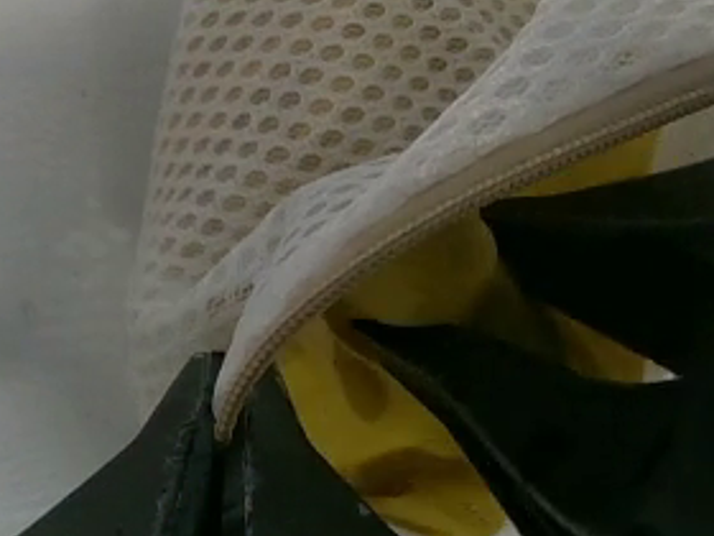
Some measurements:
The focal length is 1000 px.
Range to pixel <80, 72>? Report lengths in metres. Pixel <80, 72> appears at a camera distance of 0.182 m.
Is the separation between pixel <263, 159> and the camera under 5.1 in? no
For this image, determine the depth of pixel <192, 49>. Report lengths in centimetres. The distance between the lens and pixel <192, 49> is 17.7 cm.
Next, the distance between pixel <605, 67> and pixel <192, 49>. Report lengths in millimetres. The distance of pixel <605, 67> from pixel <192, 49> is about 85 mm.
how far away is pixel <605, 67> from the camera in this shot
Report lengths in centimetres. Pixel <605, 67> has a depth from the camera of 11.8 cm.
